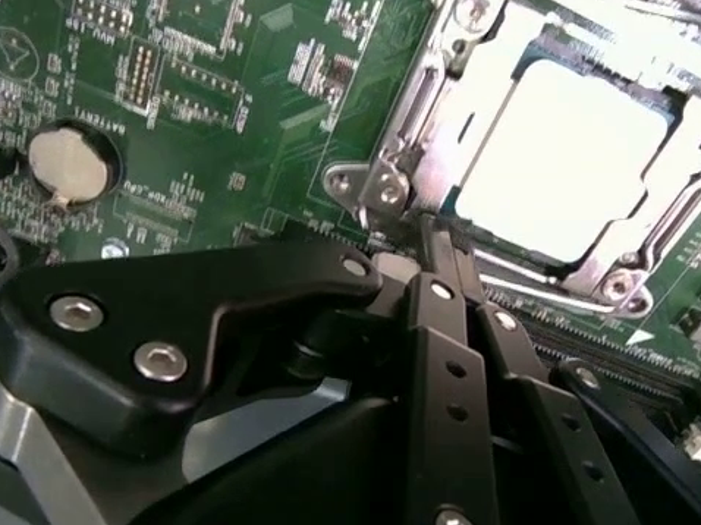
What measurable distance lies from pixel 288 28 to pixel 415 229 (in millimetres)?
57

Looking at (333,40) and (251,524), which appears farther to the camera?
(333,40)

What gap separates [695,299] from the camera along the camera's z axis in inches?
6.45

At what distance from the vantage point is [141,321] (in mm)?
77

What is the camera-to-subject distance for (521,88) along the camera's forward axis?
0.132 metres

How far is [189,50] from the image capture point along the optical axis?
0.143 m

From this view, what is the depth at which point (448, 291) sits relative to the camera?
11.8 cm

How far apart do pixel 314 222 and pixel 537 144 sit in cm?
6.2

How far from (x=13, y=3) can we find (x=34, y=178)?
42 millimetres

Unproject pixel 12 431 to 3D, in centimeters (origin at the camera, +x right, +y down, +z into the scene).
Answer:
(-4.2, 2.1, 7.3)

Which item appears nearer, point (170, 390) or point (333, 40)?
point (170, 390)

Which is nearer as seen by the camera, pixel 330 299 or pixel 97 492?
pixel 97 492

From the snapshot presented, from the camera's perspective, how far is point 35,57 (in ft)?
0.485

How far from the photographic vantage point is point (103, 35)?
144mm

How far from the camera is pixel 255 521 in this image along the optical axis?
0.206 ft

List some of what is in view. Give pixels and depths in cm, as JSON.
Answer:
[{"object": "green motherboard", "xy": [263, 71], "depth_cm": 14.4}]

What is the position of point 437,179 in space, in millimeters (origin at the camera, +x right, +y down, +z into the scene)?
(22, -21, 145)
